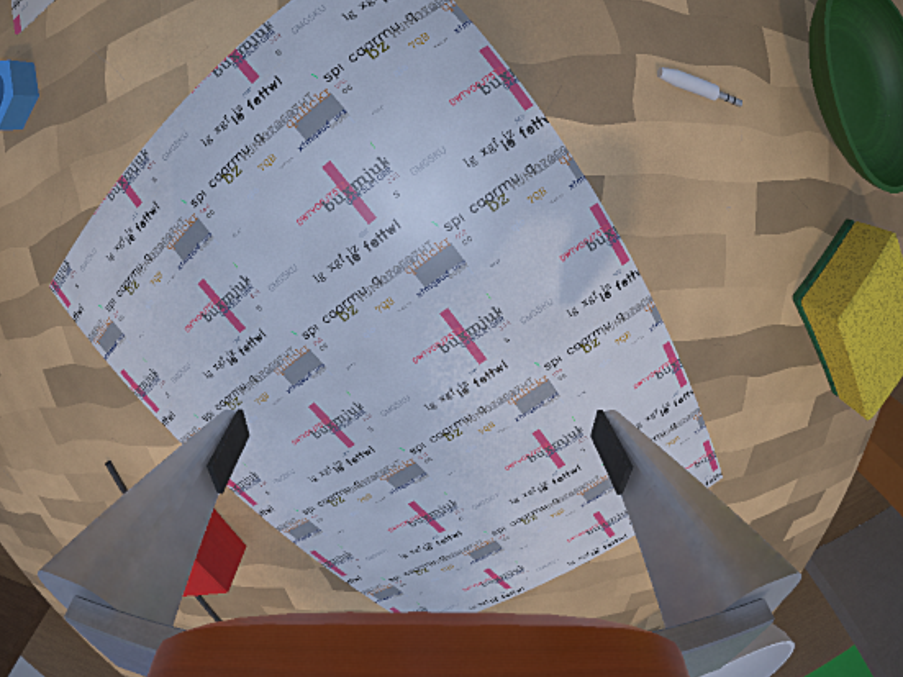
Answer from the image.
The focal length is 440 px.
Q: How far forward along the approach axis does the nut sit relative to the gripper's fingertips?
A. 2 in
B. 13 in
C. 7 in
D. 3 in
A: A. 2 in
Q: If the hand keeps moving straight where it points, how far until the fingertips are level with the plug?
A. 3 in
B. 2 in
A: B. 2 in
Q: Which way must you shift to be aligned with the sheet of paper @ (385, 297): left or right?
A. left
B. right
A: A. left
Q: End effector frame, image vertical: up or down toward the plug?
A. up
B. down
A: A. up
